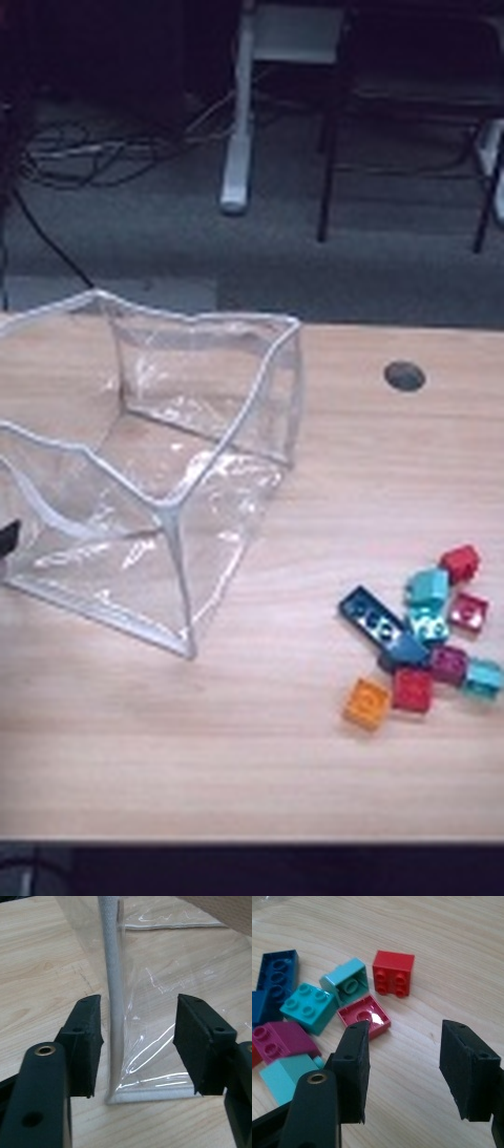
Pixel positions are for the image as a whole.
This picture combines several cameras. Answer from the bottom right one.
Tell me how wide the red brick at (x=394, y=973) is. Reply in plain English.

My estimate is 3 cm.

Along the viewing direction, how far away is the pink brick at (x=365, y=1015)? Reply in plain English.

Close to 18 cm.

Length of the straight line joining the red brick at (x=394, y=973) and the pink brick at (x=365, y=1015)? Reply in plain English.

4 cm

